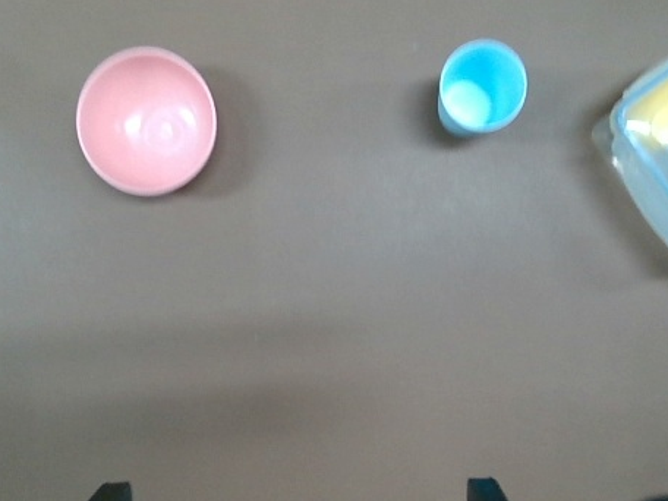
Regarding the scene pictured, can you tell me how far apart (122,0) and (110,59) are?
3.31 inches

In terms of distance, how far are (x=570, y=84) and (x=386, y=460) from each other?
16.90 inches

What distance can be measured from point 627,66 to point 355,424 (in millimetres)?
456

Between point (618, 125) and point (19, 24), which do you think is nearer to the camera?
point (618, 125)

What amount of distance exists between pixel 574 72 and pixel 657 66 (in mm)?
79

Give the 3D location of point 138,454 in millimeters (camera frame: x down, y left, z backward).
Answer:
(219, 210, -597)

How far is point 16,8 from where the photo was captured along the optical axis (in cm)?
59.6

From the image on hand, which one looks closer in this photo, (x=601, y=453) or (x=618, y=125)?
(x=618, y=125)

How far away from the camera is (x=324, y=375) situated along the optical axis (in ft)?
1.93

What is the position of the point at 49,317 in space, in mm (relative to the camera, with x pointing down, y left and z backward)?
(71, 302, -599)

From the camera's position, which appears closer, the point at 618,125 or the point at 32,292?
the point at 618,125

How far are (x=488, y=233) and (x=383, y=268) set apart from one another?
0.11 meters

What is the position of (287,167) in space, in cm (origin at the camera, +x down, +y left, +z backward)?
(-8.4, 4.7, -58.6)

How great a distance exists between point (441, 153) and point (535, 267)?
0.15 metres

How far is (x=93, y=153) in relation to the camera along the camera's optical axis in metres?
0.55

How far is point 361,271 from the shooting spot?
0.58 metres

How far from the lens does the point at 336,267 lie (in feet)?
1.92

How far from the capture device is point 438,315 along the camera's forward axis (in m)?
0.58

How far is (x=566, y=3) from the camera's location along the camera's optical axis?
0.57m

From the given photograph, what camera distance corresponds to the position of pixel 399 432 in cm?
58.5

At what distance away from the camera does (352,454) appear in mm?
587
